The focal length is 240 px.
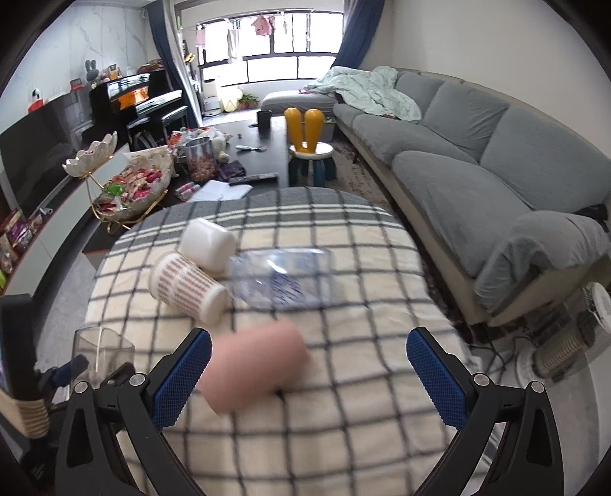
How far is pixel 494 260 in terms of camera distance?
1.431 ft

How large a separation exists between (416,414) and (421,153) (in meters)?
1.03

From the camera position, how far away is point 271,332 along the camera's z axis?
210 mm

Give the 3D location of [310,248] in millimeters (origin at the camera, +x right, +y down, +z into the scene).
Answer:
(3, -22, 361)

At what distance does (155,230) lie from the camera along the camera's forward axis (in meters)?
0.39

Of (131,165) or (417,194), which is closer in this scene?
(131,165)

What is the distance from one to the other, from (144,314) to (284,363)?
0.23m

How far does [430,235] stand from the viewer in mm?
797

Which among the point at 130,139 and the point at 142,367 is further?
the point at 130,139

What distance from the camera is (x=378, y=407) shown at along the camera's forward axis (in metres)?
0.20

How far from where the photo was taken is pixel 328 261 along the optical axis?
257mm

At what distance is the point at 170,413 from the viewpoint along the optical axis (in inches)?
2.42

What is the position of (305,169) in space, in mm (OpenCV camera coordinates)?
(-22, -570, 1365)

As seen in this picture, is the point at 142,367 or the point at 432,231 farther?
the point at 432,231

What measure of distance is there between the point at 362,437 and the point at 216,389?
149 millimetres

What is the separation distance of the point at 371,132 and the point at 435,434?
54.18 inches

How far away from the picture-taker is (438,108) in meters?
1.24

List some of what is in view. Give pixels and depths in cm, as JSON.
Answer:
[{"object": "checked tablecloth", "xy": [344, 427], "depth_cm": 19.2}, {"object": "brown-patterned paper cup", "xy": [187, 284], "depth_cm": 24.5}, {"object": "white cup", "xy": [208, 246], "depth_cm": 29.1}, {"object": "pink cup", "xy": [256, 368], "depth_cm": 18.7}, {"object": "grey sofa", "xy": [497, 153], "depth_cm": 84.6}, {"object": "snack bowl", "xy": [134, 187], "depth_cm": 52.7}]
